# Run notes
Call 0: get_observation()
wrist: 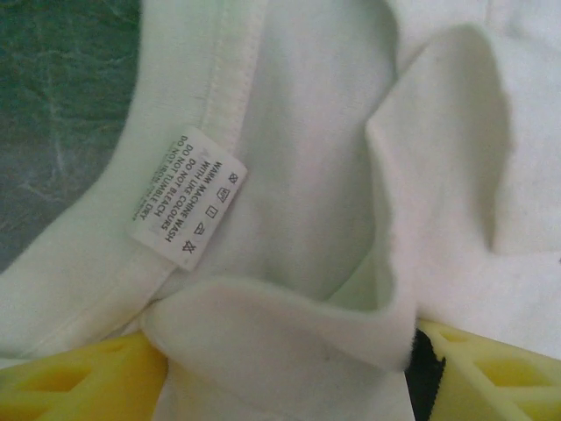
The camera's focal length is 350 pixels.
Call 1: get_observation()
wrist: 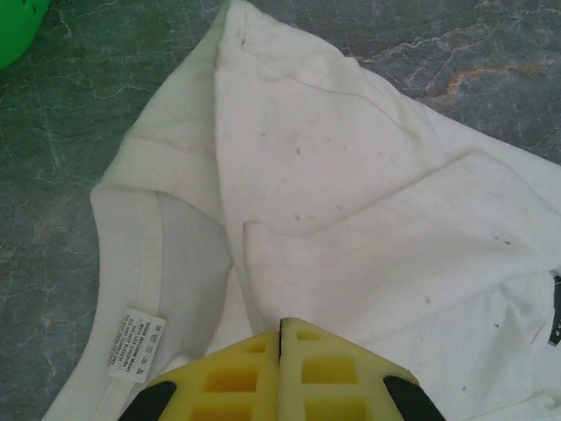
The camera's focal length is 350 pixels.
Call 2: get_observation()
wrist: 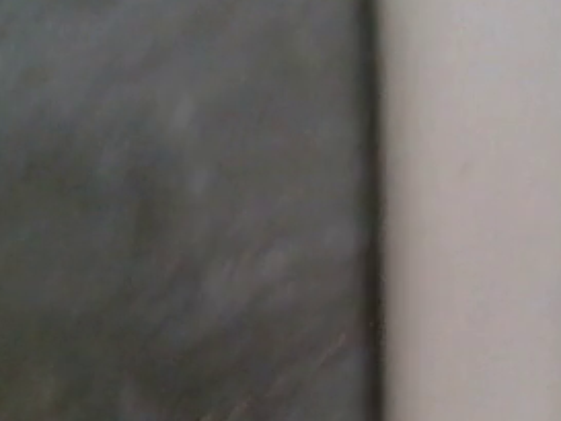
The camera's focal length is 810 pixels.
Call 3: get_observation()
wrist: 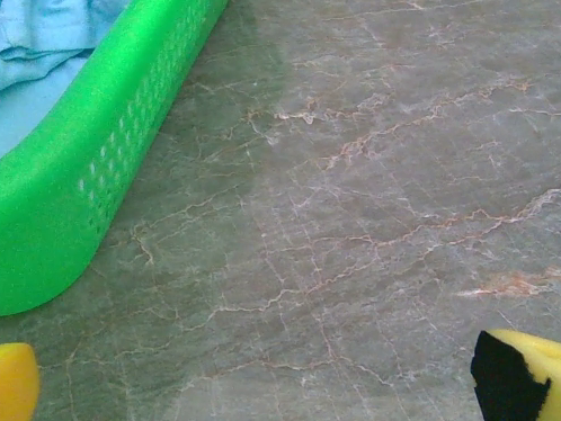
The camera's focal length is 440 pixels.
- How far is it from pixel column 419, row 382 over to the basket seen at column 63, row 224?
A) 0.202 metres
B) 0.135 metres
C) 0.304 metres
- B
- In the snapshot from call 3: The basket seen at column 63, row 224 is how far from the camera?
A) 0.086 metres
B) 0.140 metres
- B
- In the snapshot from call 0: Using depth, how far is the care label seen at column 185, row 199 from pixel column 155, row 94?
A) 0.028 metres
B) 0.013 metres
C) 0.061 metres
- A
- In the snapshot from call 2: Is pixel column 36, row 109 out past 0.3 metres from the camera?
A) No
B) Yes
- A
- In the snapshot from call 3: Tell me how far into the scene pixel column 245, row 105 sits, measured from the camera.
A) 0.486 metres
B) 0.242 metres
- B
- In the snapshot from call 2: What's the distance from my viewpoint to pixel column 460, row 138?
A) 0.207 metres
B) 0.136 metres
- B
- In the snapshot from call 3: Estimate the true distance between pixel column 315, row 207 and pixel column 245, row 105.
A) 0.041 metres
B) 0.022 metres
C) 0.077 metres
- C
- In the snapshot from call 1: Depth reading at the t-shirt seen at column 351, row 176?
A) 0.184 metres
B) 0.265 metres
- A
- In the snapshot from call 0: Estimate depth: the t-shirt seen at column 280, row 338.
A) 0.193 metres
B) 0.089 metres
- B
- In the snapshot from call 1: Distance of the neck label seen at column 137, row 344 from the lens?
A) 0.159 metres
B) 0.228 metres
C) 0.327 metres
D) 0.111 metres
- A
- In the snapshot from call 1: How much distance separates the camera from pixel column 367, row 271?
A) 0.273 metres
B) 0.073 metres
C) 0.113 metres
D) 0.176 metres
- D
